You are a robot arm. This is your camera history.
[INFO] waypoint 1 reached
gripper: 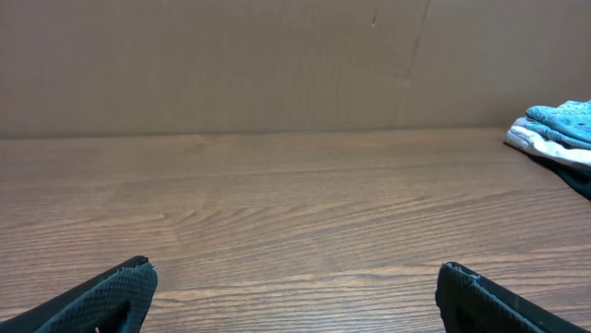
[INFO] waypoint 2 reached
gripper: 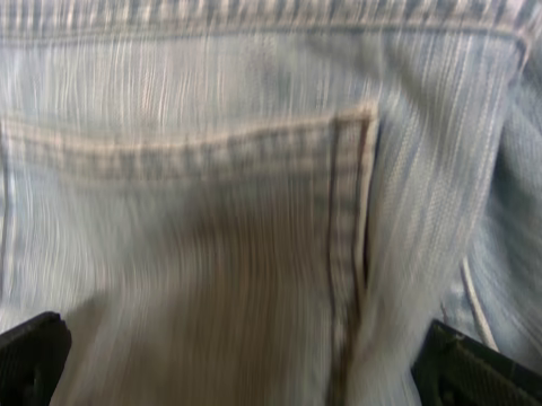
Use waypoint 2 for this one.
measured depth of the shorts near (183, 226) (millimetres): 100
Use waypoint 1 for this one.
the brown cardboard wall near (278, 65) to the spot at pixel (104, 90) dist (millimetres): 311
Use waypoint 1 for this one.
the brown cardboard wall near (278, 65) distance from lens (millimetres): 549
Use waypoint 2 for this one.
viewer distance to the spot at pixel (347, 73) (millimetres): 95
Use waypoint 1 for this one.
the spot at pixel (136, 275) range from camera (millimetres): 85
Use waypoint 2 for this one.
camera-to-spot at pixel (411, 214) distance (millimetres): 91
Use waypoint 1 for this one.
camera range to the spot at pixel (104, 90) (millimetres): 525
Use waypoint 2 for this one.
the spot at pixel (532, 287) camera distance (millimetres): 94
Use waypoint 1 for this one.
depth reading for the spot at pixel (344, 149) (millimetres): 574
